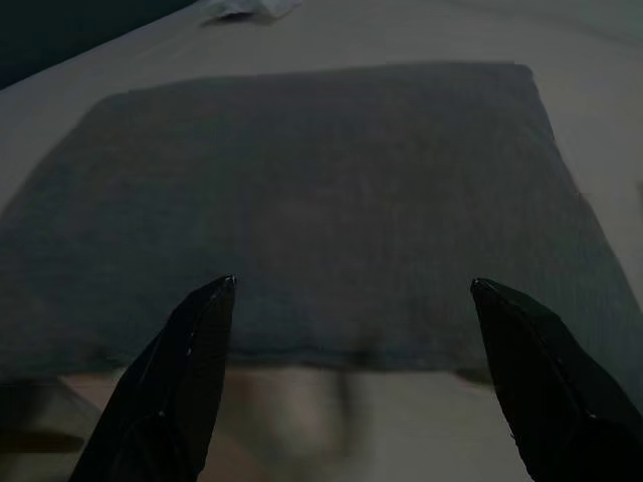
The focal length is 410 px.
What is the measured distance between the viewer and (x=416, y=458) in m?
0.211

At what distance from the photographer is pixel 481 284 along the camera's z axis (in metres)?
0.108

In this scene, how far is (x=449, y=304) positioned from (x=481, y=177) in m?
0.075

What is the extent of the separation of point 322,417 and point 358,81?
0.701 feet

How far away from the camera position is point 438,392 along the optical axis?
0.756 ft

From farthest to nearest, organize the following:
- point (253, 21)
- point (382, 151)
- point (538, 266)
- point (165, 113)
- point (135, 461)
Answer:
1. point (253, 21)
2. point (165, 113)
3. point (382, 151)
4. point (538, 266)
5. point (135, 461)

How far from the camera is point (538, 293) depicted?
0.182 m

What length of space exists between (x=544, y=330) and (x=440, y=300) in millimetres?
102

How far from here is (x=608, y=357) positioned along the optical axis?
174 millimetres

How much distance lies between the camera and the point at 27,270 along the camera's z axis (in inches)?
8.43

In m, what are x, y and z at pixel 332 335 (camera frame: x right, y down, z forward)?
(0.007, 0.047, 0.187)

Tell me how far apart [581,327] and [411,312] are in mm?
75

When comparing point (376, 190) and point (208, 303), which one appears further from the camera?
point (376, 190)

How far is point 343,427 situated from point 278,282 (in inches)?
3.77

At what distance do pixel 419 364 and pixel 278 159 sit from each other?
5.10 inches

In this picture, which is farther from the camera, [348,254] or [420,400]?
[420,400]

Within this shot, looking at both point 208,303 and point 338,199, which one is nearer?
point 208,303

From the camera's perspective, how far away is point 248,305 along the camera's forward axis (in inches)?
7.57

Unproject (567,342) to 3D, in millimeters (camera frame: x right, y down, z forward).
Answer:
(49, 21, 78)

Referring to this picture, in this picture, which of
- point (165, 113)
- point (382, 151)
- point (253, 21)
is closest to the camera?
point (382, 151)

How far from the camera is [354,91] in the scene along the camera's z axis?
0.266m

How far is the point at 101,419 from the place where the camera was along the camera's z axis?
6.6 centimetres

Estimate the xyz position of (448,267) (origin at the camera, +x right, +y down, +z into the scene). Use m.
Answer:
(0.060, 0.015, 0.187)
